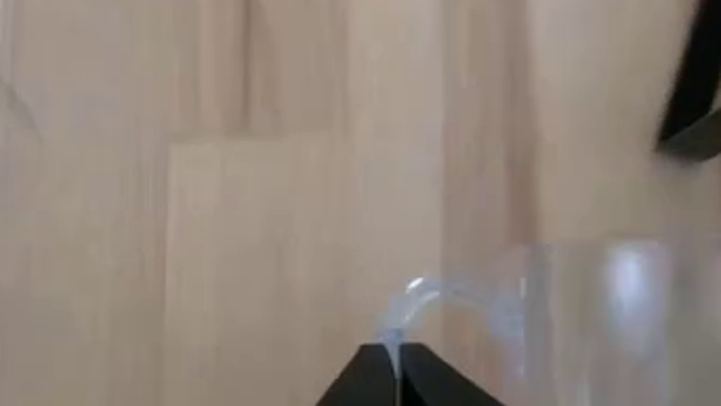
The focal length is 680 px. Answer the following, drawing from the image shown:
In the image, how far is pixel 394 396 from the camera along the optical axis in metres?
0.083

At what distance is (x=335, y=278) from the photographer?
166mm

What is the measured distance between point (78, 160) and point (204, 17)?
0.049 m

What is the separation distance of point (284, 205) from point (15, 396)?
0.083m

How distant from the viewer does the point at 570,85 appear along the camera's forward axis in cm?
17.3

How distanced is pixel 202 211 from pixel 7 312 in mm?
57

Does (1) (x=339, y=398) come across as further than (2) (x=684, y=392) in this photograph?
No

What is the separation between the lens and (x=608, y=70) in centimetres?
17.3

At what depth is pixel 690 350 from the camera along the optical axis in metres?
0.161

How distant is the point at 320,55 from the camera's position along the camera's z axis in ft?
0.578

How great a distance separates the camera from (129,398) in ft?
0.534

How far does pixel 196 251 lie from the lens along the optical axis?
0.168 meters

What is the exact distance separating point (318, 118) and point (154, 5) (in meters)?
0.054

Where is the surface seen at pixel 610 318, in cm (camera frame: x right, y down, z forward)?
(5.9, 2.8, 16.3)

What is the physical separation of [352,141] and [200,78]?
1.68 inches

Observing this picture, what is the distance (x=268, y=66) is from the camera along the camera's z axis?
0.176 metres

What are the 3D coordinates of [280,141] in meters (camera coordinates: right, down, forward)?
(-0.020, -0.015, 0.173)

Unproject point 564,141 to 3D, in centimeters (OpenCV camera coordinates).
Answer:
(5.0, -1.5, 17.1)

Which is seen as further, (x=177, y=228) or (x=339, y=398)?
(x=177, y=228)

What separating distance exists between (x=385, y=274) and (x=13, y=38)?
0.117 meters

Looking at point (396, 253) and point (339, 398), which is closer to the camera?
point (339, 398)
